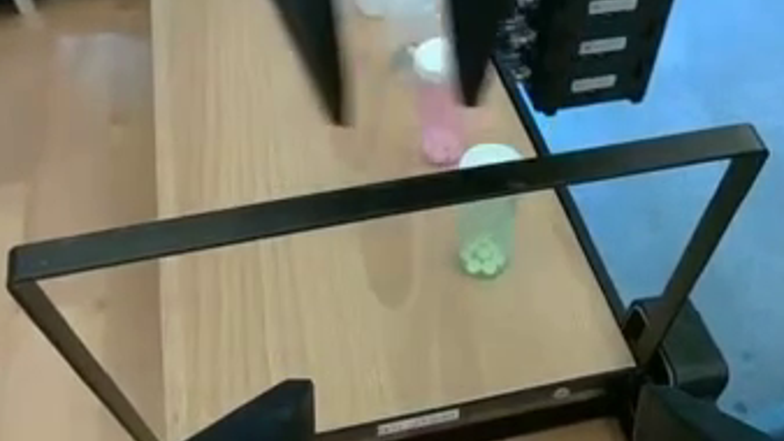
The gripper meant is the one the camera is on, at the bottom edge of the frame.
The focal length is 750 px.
What's the image-vertical offset of the pink white-capped medicine bottle at (441, 117) from the gripper's line in the wrist camera?
up: 0.5 centimetres
how much further does the gripper need to advance to be level with the pink white-capped medicine bottle at (441, 117)
31.2 centimetres
